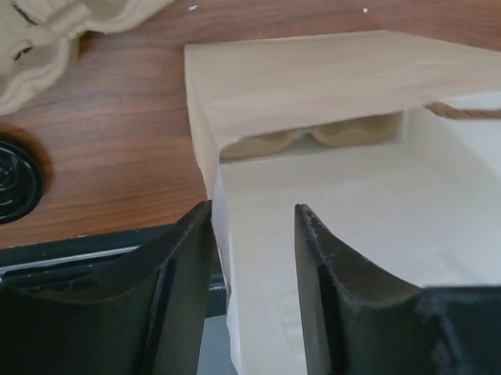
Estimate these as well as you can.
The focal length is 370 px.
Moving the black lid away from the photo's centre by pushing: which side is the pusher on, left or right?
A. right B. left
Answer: A
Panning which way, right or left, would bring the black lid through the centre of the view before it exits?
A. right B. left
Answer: B
